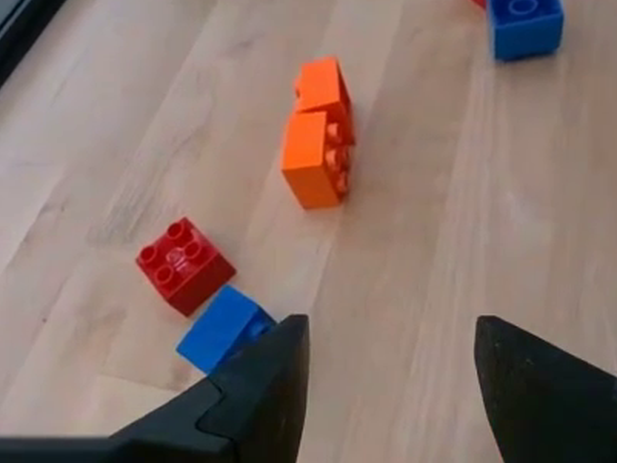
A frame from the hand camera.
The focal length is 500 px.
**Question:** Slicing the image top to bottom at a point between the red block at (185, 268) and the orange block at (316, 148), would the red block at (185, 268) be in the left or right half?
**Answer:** Left

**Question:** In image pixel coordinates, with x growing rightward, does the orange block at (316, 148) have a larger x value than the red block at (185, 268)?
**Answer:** Yes

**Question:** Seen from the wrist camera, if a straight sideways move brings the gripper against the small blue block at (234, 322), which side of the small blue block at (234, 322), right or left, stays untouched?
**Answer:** Left

